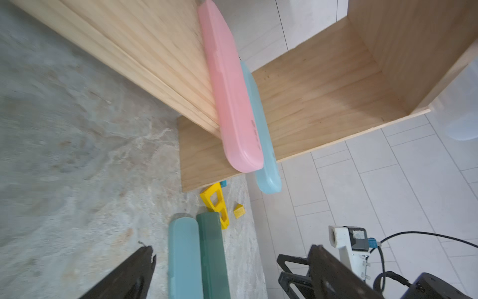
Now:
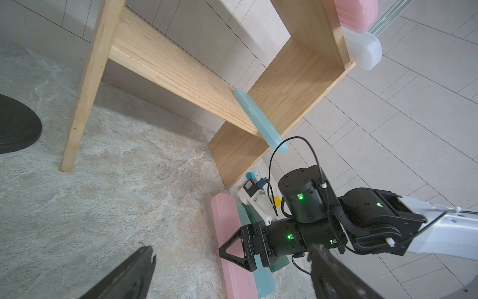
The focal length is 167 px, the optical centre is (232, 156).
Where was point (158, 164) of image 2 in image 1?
[66, 140]
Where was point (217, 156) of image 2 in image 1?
[184, 142]
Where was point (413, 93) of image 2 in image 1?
[418, 151]
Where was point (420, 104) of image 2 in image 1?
[419, 165]
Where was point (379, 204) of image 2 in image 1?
moved
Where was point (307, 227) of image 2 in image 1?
out of view
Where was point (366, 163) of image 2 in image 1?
[342, 201]
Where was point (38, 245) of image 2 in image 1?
out of view
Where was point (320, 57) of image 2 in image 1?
[379, 75]
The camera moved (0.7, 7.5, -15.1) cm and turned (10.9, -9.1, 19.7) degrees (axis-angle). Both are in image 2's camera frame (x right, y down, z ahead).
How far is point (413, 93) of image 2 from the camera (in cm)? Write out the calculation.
Same point in image 1: (418, 151)
Lens distortion: small
With the camera's turn undone = (418, 151) rotated by (-10.9, 9.1, -19.7) degrees = (473, 105)
Shift in x = 473 − 413 = 60 px
Pixels from centre = 473 − 232 = 241 px
Depth = (focal length × move right − pixels from centre × move ahead) / shift = (167 × 0.7 − 241 × (-15.1)) / 60 = (116.9 − (-3639.1)) / 60 = 3756 / 60 = 62.6 cm
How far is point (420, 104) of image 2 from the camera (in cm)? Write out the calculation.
Same point in image 1: (419, 165)
Lens distortion: small
With the camera's turn undone = (419, 165) rotated by (-10.9, 9.1, -19.7) degrees = (485, 119)
Shift in x = 485 − 420 = 65 px
Pixels from centre = 485 − 232 = 253 px
Depth = (focal length × move right − pixels from centre × move ahead) / shift = (167 × 0.7 − 253 × (-15.1)) / 65 = (116.9 − (-3820.3)) / 65 = 3937.2 / 65 = 60.6 cm
